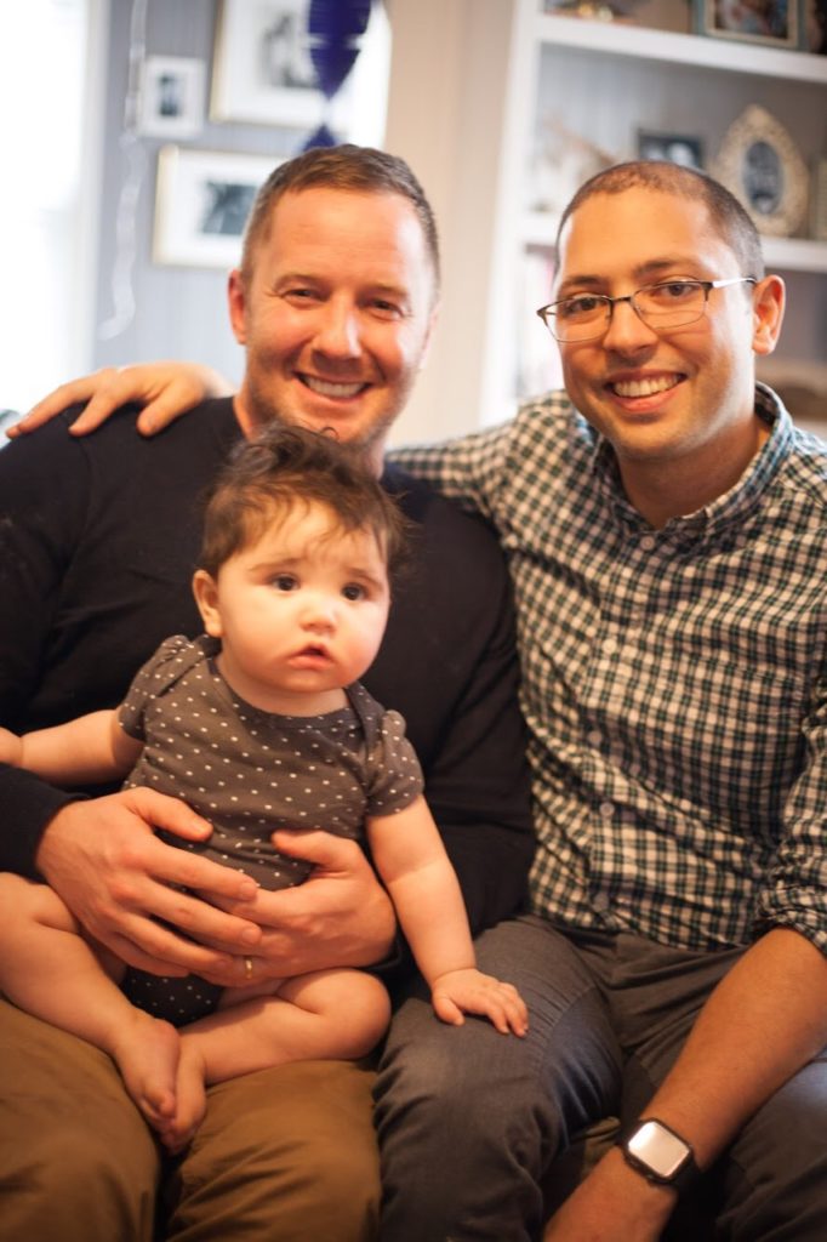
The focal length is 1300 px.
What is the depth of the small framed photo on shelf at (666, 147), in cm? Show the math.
Edge pixels: (636, 143), (704, 154)
Actual size ≈ 16.1 cm
Apparent size = √((704 − 636)² + (154 − 143)²) = 69 px
Depth = focal length × actual size ÷ apparent size = 1300 × 16.1 ÷ 69 = 303.3 cm
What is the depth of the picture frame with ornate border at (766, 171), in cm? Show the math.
Edge pixels: (728, 129), (804, 222)
Actual size ≈ 28.6 cm
Apparent size = √((804 − 728)² + (222 − 129)²) = 120 px
Depth = focal length × actual size ÷ apparent size = 1300 × 28.6 ÷ 120 = 309.8 cm
